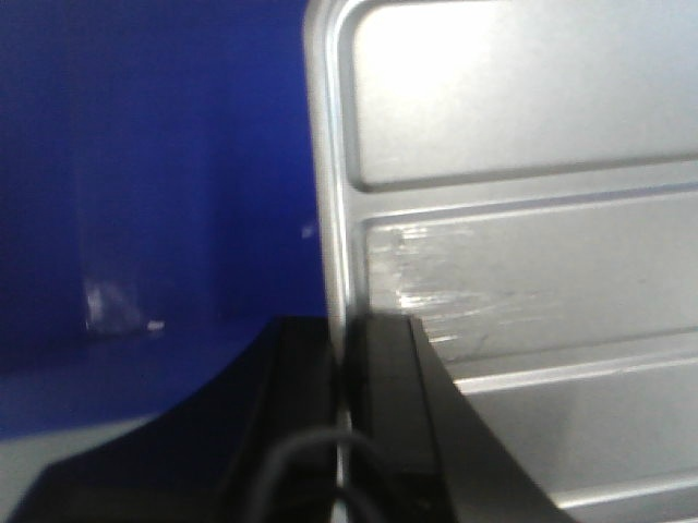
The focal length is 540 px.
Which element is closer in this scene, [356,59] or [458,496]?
[458,496]

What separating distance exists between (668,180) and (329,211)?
80 mm

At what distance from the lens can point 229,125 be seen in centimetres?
33.1

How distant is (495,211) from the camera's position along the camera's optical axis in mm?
124

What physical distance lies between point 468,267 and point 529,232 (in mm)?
16

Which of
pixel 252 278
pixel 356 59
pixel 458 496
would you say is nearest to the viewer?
pixel 458 496

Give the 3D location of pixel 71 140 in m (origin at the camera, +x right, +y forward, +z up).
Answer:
(-0.157, 0.322, 0.058)

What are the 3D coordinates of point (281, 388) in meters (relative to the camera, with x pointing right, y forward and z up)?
(-0.009, 0.085, -0.024)

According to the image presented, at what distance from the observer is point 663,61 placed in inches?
4.76

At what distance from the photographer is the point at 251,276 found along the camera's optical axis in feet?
1.046

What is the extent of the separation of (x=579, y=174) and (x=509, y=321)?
0.038 metres

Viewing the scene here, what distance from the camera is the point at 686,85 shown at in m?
0.123

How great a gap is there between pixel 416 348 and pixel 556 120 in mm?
60

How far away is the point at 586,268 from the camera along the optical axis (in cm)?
12.9

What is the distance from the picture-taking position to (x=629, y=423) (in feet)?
0.450

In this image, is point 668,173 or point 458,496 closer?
point 458,496

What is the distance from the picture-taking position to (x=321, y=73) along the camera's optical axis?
0.108 m

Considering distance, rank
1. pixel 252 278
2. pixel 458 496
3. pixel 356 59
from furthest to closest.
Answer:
pixel 252 278, pixel 356 59, pixel 458 496

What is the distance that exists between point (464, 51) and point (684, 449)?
117 millimetres

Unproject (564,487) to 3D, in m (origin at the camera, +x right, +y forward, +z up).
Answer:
(0.058, 0.139, -0.064)

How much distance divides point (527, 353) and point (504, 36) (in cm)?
7.4

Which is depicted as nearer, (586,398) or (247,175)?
(586,398)

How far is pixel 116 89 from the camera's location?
0.331 meters
